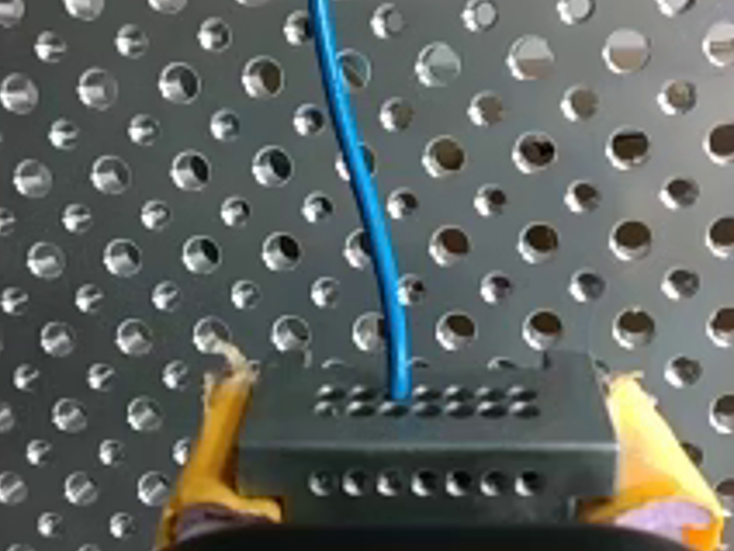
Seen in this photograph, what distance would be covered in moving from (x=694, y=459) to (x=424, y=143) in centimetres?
9.6

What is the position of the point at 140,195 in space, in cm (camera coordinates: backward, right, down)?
(-24.8, -5.3, -1.9)

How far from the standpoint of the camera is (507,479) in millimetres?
109

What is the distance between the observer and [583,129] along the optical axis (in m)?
0.222

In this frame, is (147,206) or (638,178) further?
(147,206)

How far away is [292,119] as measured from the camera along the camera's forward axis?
236 millimetres

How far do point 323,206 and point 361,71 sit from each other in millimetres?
33

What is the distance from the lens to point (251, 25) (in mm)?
233

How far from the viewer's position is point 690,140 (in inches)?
8.56

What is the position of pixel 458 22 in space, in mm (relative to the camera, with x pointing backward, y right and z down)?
(-222, 20, -54)

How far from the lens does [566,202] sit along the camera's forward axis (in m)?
0.226

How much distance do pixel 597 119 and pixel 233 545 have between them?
16.0 cm

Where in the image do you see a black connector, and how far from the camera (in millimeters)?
(427, 431), 111 millimeters

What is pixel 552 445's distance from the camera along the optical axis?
0.354 ft

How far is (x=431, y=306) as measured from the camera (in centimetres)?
23.9

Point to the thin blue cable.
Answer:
(351,157)

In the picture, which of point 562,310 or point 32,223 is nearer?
point 562,310

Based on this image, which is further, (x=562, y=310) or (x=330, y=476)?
(x=562, y=310)

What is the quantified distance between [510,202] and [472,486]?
0.127m
